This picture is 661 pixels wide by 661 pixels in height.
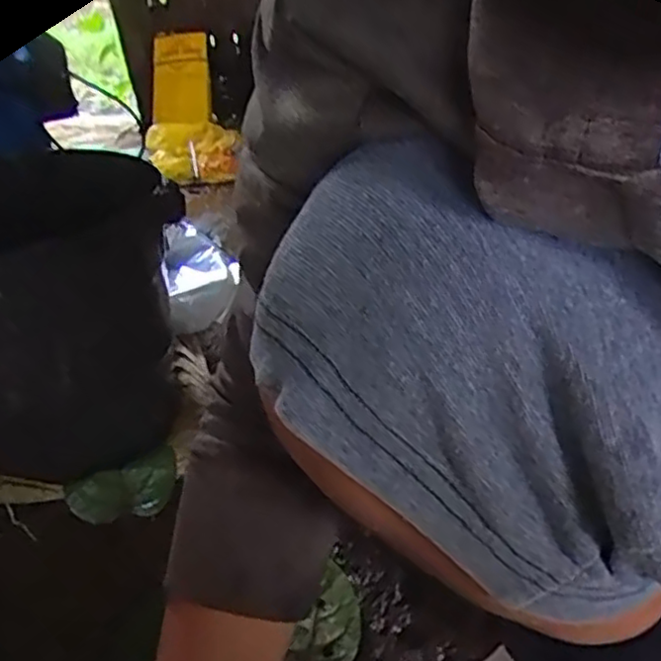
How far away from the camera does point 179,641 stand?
1.132 ft

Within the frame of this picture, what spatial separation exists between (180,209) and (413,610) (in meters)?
0.404

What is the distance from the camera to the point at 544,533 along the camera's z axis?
0.199 metres

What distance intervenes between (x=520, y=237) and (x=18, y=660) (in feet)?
1.755

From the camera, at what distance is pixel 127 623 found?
579mm

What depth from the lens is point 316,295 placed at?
7.68 inches

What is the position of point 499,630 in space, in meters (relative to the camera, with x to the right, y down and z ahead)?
(0.135, 0.240, 0.559)

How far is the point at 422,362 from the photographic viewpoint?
0.181 meters

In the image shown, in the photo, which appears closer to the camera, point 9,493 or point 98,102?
point 9,493

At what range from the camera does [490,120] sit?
15.4cm

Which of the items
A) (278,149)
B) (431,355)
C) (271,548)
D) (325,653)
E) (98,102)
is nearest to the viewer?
(431,355)

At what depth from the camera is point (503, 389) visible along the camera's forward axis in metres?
0.180

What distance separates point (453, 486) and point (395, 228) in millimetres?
74

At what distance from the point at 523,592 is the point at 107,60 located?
174.5cm

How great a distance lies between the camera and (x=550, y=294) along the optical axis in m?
0.177

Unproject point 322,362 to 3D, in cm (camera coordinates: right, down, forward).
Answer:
(-0.2, 0.9, 19.3)

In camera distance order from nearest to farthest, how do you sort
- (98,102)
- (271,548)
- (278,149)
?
(278,149) < (271,548) < (98,102)

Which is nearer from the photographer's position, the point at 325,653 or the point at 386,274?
the point at 386,274

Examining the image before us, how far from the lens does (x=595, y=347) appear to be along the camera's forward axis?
6.97 inches

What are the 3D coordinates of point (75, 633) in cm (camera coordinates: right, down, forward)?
(-20.5, 24.4, 56.3)

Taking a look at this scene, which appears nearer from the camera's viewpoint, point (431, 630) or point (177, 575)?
point (177, 575)

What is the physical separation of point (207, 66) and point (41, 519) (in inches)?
48.69
